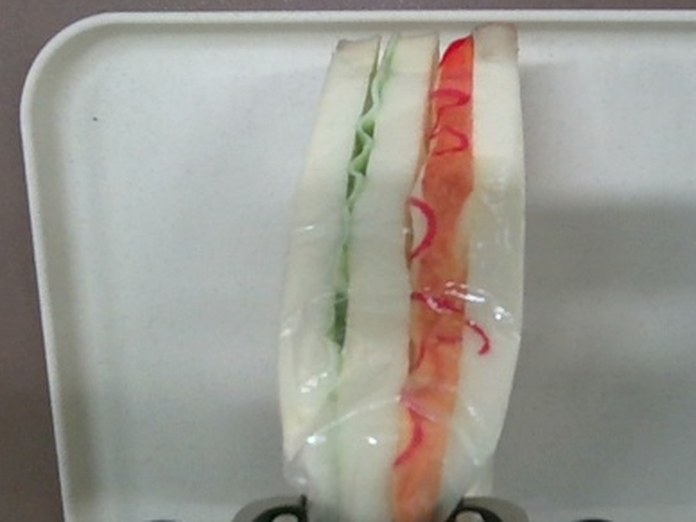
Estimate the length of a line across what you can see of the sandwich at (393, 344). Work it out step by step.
Actual span ≈ 4.8 cm
Edges: (278, 339), (518, 350)
Apparent span = sqrt((518 - 278)^2 + (350 - 339)^2) = 240 px
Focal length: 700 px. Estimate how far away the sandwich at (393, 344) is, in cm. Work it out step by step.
Distance = focal length * actual span / apparent span = 700 * 4.8 / 240 = 14.0 cm
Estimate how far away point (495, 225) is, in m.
0.148
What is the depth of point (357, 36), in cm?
22.0
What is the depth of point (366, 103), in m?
0.166
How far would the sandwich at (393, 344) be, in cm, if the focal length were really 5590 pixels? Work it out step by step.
Distance = focal length * actual span / apparent span = 5590 * 4.8 / 240 = 111.8 cm
